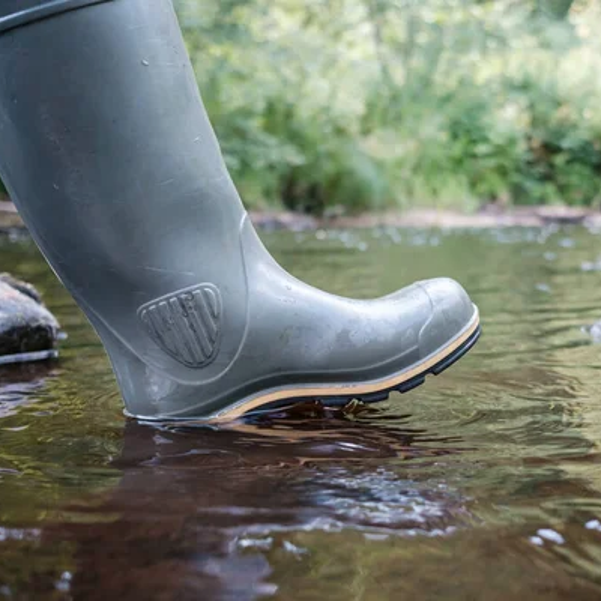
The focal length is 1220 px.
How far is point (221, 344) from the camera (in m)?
0.975
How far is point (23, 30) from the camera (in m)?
0.873
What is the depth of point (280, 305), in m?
0.992
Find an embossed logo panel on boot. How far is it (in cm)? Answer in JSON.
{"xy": [187, 323], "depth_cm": 96.5}
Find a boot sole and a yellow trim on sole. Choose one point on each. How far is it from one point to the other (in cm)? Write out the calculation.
Boot sole: at (367, 386), depth: about 99.7 cm
Yellow trim on sole: at (347, 386), depth: about 99.7 cm
Difference in the image plane: about 1.6 cm
Depth difference = 99.7 - 99.7 = 0.0 cm
Total distance = sqrt(difference in the image plane^2 + depth difference^2) = sqrt(1.6^2 + 0.0^2) = 1.6 cm
